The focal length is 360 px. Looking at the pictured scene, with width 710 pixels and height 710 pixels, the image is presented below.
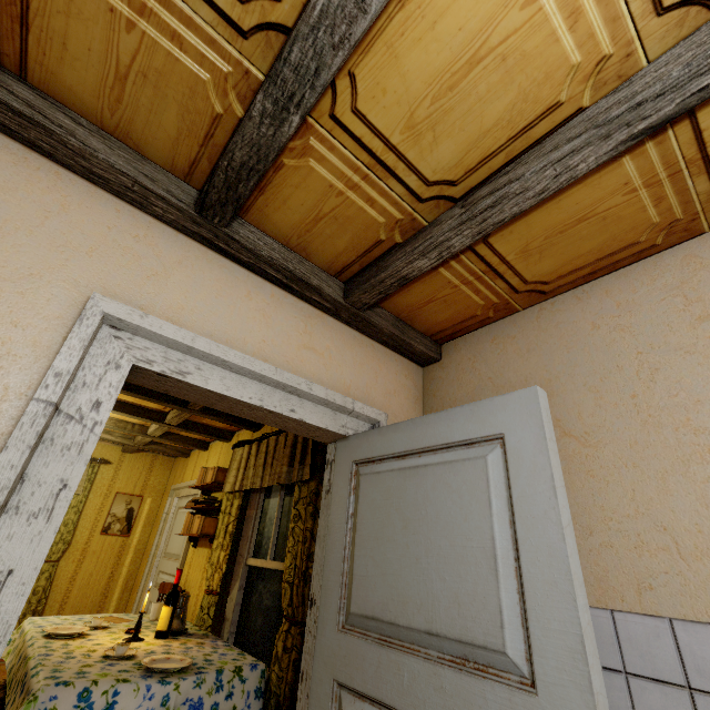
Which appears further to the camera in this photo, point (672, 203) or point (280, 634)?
point (280, 634)

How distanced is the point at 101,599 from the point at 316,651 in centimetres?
589

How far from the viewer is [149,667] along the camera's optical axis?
2078 millimetres

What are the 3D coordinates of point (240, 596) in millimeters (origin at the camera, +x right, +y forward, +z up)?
(-1075, 3322, -2258)

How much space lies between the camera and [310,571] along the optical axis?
8.02 ft

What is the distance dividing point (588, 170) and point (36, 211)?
78.8 inches

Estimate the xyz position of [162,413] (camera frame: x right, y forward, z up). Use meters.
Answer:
(-2.41, 4.44, -0.73)

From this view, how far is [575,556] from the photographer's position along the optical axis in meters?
1.00

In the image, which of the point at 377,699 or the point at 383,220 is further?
the point at 383,220

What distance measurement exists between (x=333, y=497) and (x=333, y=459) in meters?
0.23

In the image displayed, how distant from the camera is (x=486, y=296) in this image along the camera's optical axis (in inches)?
80.9

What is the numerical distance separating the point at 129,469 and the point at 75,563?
1429 mm

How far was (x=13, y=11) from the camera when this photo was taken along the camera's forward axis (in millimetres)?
1096

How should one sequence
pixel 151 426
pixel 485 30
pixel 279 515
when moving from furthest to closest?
pixel 151 426 > pixel 279 515 > pixel 485 30

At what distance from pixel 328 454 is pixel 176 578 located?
2.12m

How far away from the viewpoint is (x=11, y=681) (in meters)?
2.28

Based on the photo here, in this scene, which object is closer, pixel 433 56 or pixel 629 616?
pixel 433 56

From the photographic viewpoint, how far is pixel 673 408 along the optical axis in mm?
1423

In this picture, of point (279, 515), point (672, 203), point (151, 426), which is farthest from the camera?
point (151, 426)

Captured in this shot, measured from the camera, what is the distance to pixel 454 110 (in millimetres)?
1230

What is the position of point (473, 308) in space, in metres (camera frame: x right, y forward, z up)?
(0.72, 2.16, 0.28)

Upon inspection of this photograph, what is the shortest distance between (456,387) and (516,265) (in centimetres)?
84

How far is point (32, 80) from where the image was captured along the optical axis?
1.26 m
